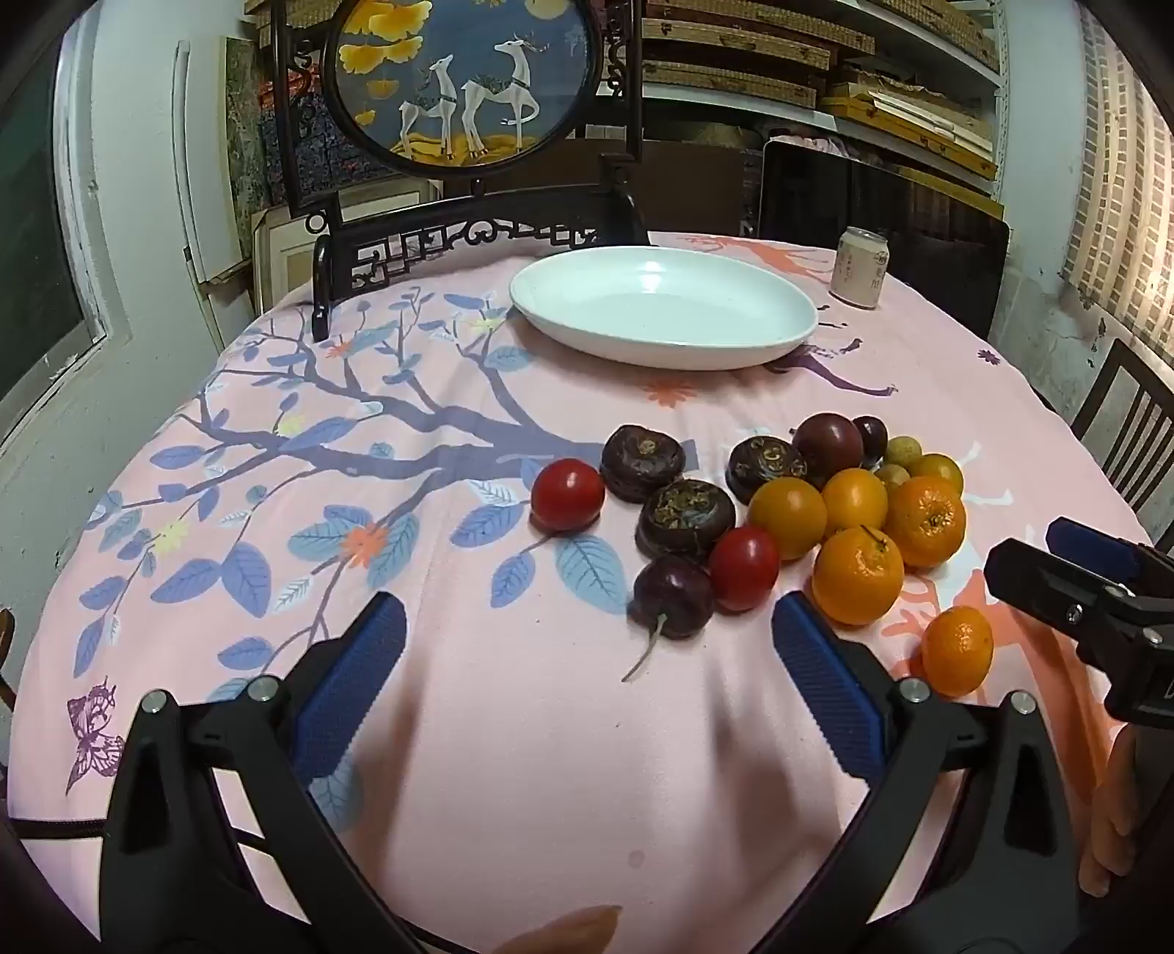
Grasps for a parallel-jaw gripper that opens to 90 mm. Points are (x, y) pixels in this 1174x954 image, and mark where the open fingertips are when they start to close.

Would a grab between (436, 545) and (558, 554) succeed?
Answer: No

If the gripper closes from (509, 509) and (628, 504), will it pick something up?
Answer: Yes

